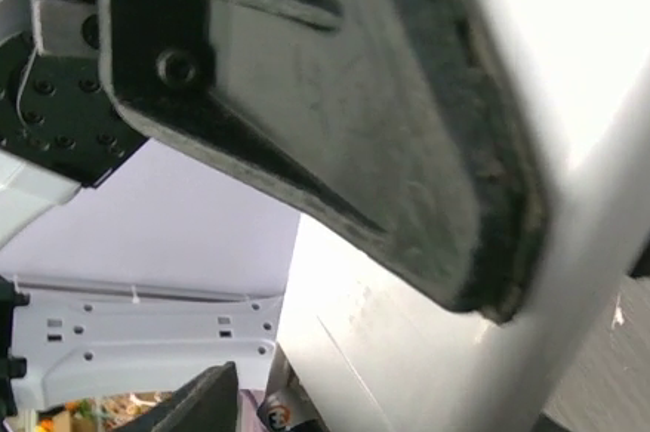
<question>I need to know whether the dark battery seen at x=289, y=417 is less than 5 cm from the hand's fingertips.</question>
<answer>Yes.</answer>
